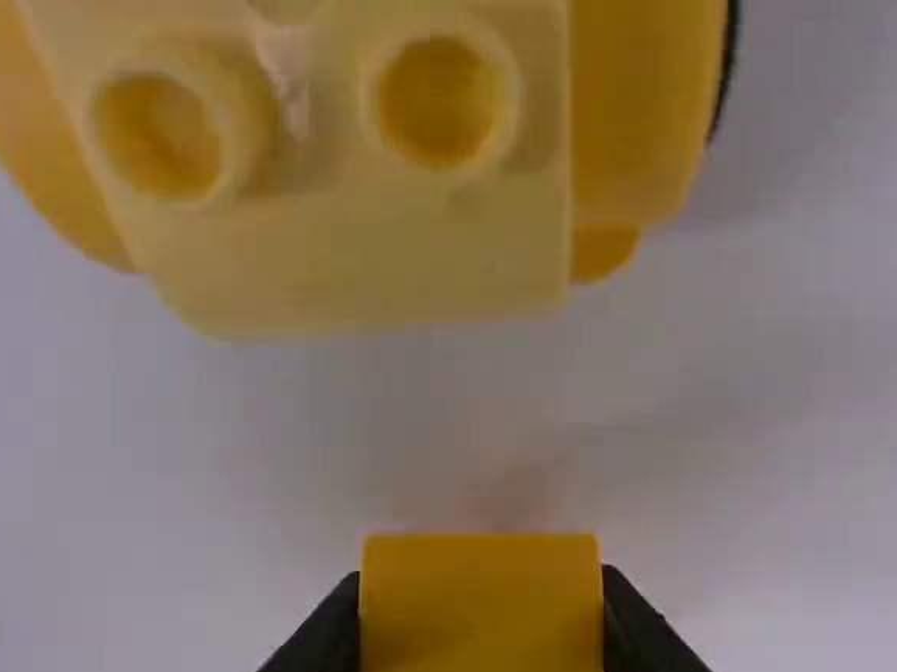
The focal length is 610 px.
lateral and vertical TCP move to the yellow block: Left 0.1 centimetres / up 1.3 centimetres.
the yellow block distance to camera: 7.8 centimetres.
